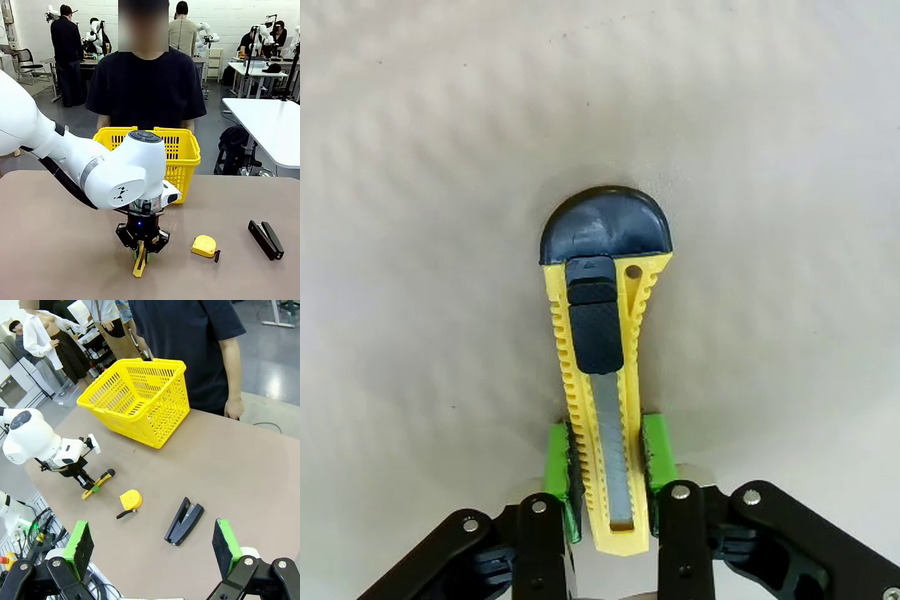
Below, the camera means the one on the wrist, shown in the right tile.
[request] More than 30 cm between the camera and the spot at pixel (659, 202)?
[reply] no
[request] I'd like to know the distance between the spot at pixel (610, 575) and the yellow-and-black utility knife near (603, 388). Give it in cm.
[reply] 12 cm
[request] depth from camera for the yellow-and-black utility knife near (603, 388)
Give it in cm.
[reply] 13 cm
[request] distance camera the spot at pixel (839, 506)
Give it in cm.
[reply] 17 cm
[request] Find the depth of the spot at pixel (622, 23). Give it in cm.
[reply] 11 cm
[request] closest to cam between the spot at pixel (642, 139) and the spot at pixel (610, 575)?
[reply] the spot at pixel (642, 139)
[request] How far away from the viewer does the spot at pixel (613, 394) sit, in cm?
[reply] 13 cm
